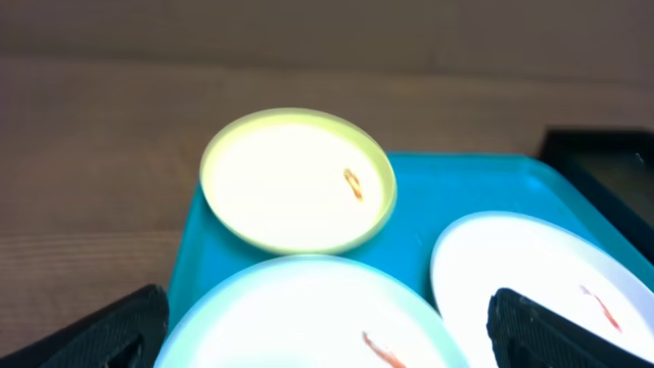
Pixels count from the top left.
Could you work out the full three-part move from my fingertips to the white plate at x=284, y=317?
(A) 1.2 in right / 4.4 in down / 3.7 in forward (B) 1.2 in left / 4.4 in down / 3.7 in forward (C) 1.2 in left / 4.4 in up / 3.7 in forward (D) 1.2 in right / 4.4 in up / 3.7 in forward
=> (B)
